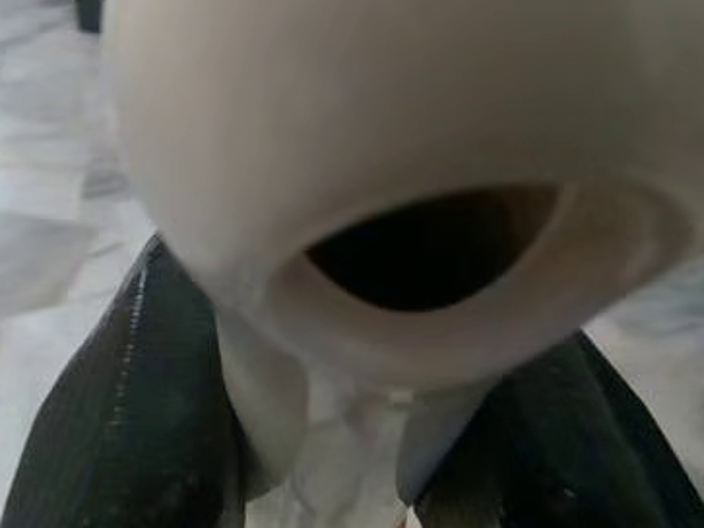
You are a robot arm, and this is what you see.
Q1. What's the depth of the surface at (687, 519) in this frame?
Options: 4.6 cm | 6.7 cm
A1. 6.7 cm

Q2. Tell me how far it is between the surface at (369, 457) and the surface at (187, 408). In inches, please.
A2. 0.6 in

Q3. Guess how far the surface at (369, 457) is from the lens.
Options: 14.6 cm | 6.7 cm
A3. 6.7 cm

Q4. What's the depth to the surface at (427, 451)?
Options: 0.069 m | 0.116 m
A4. 0.069 m

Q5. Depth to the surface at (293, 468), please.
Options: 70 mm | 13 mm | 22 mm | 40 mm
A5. 70 mm

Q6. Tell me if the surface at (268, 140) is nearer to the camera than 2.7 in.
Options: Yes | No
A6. Yes

